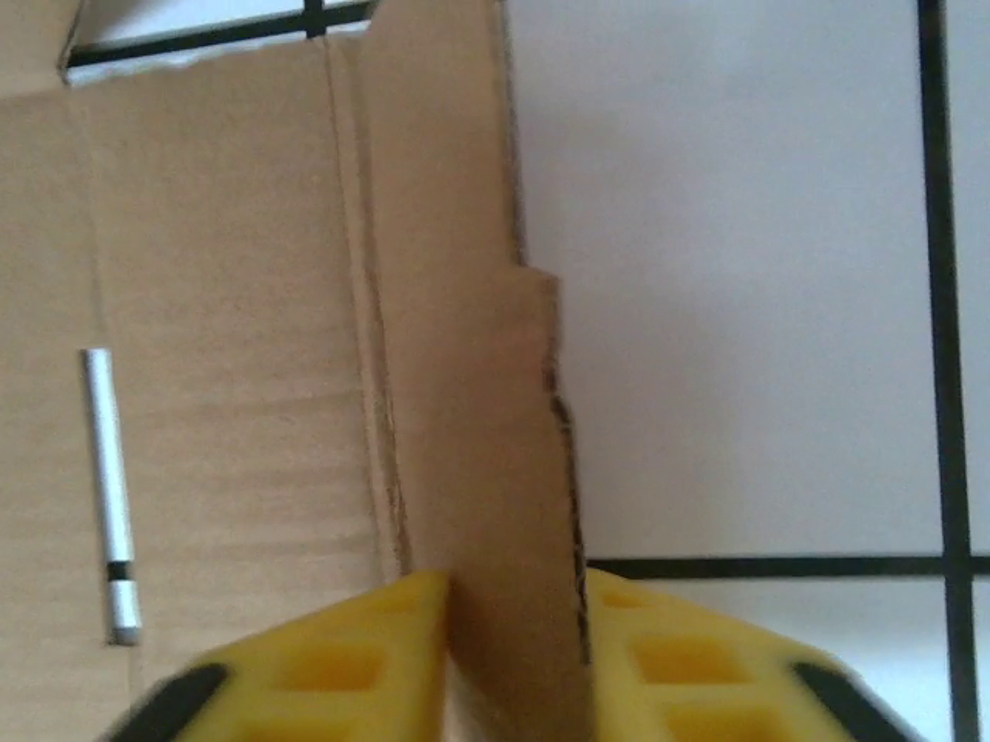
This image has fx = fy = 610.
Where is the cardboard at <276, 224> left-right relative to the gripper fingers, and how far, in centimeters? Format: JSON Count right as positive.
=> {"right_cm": -4.2}
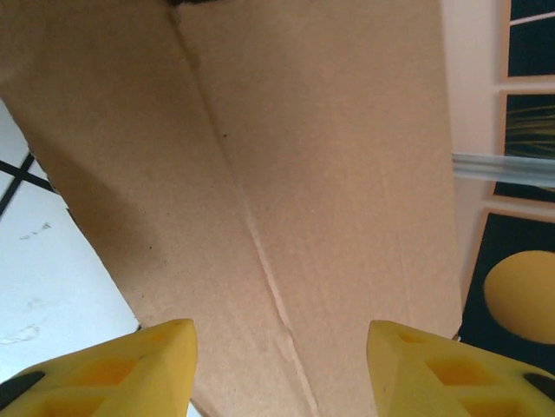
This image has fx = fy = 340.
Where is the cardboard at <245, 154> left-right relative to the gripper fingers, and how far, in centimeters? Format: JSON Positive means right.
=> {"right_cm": -1.4}
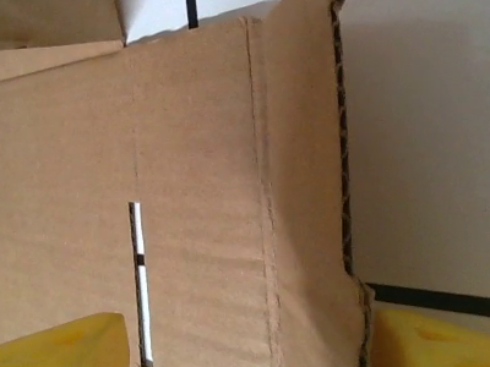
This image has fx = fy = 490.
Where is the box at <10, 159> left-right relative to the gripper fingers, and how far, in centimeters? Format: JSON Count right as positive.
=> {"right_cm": -10.6}
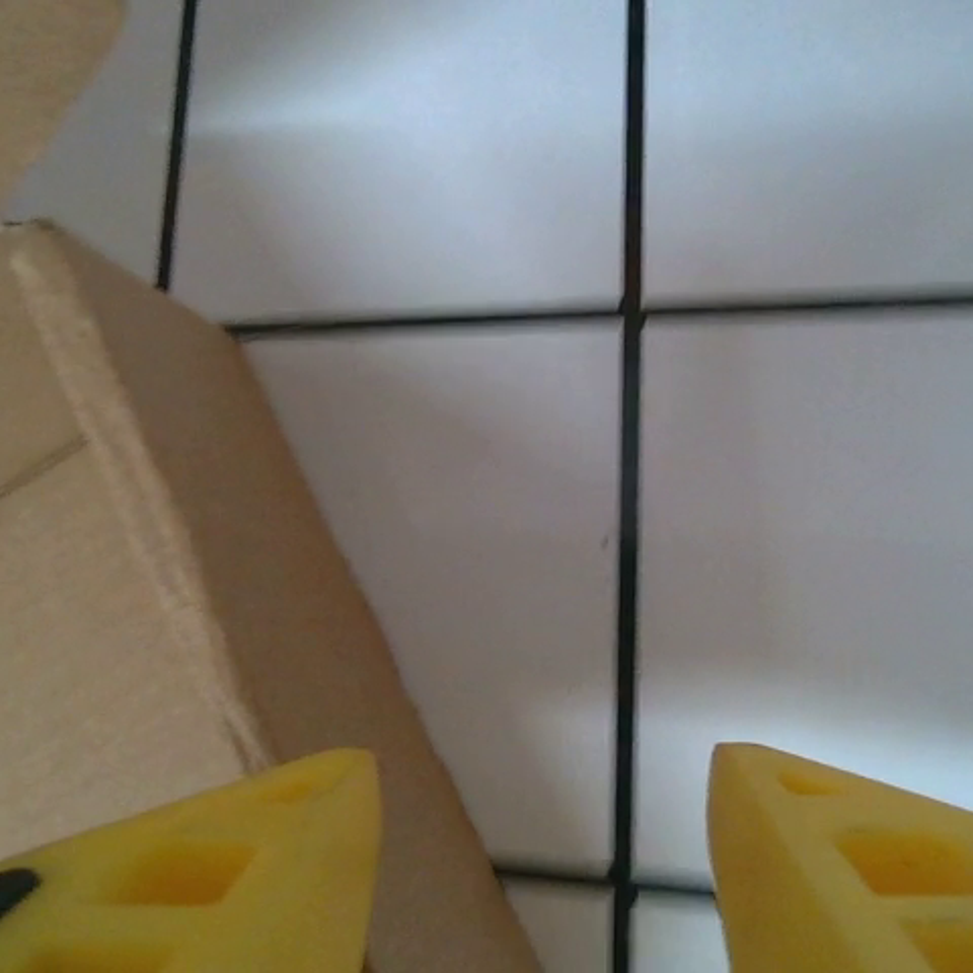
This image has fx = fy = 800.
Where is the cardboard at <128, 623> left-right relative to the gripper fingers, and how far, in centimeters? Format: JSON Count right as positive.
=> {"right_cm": -8.3}
